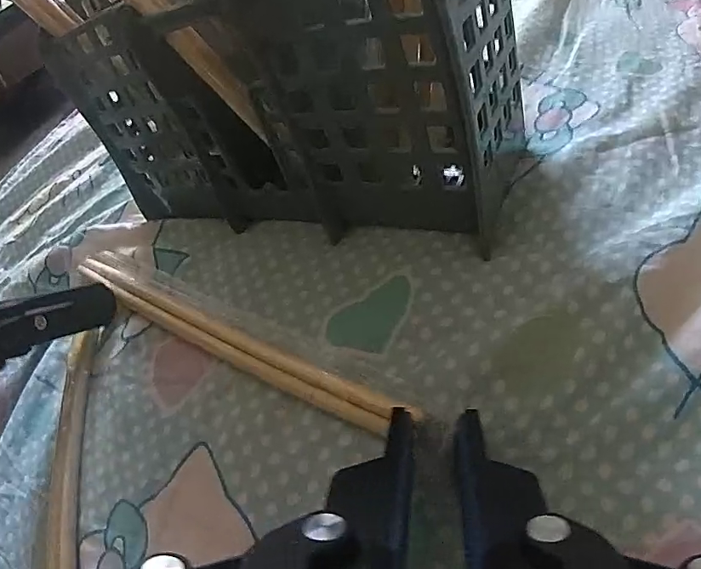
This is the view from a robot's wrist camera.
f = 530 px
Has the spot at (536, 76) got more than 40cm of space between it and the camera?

No.

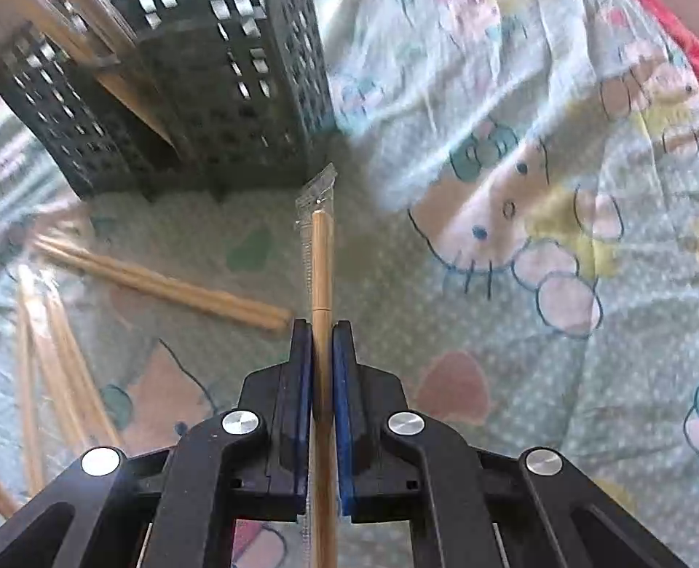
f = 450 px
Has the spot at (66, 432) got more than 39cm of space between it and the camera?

No.

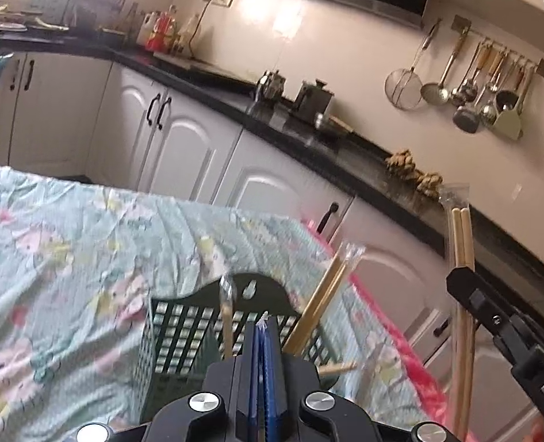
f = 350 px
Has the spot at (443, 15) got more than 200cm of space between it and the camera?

No.

